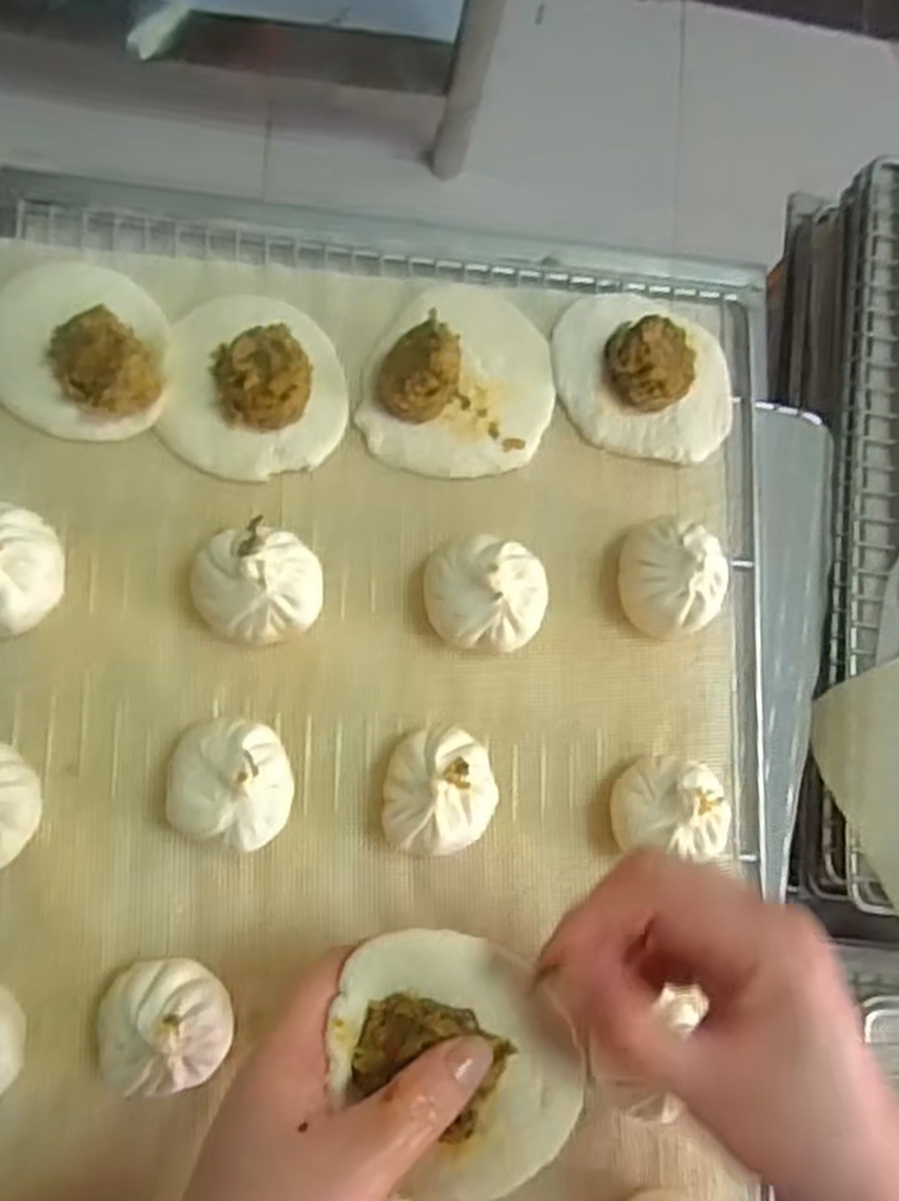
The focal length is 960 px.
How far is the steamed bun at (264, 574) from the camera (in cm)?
42.3
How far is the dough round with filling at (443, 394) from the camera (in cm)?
45.7
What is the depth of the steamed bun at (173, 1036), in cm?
40.0
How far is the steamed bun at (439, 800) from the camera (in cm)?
43.0
